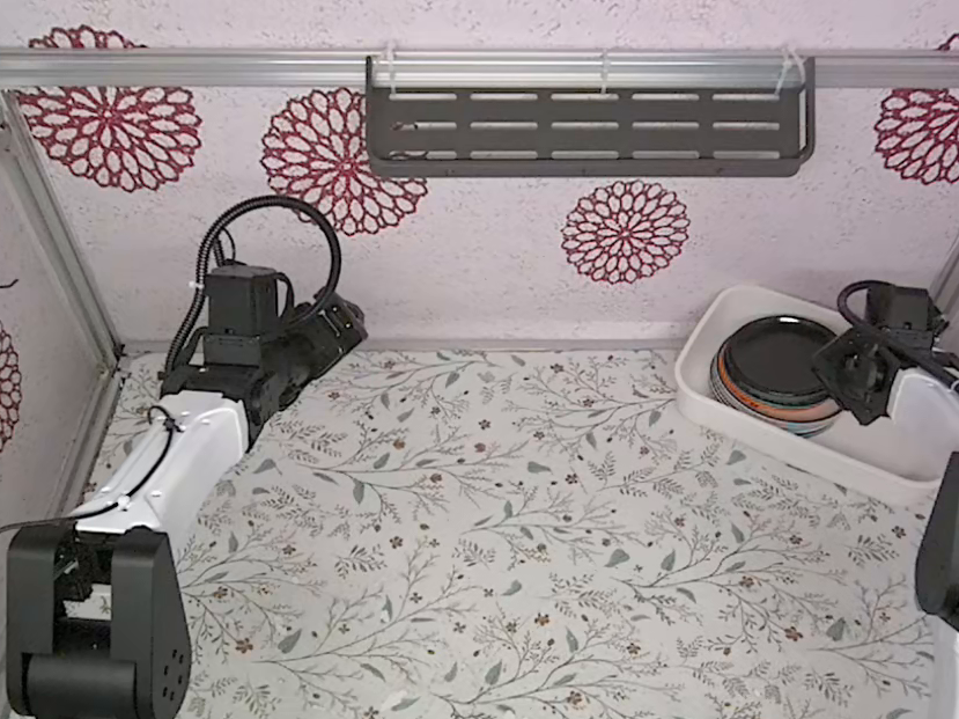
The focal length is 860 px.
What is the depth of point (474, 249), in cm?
117.8
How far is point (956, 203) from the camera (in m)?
1.120
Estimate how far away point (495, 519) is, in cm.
106.0
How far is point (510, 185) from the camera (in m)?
1.102
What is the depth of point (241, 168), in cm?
106.6
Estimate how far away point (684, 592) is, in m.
0.995
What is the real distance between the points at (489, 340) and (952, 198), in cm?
64.5
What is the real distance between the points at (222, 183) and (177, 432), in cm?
55.7
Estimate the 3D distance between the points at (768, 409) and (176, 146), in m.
0.805
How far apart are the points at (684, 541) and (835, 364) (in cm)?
27.2
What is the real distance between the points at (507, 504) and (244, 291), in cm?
46.5
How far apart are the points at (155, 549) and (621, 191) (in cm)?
80.1
